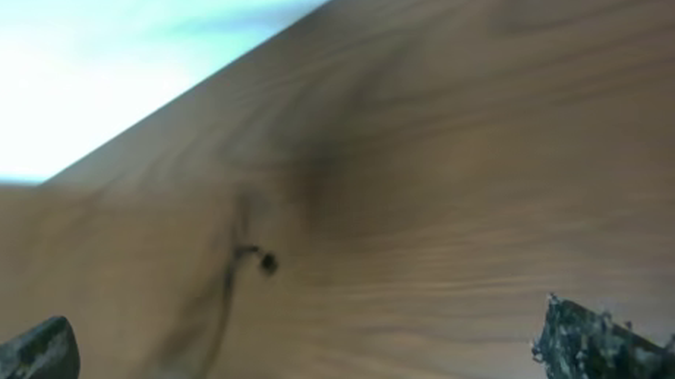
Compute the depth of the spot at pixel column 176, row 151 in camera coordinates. 61.8 centimeters
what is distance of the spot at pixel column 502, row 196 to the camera 32.8 centimeters
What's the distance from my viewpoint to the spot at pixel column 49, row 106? 61.6 centimeters
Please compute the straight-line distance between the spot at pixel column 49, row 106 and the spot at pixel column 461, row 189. 56.5 centimeters
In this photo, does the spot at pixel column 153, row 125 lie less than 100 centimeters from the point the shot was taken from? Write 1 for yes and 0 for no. 1
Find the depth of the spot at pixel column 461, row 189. 34.8 centimeters
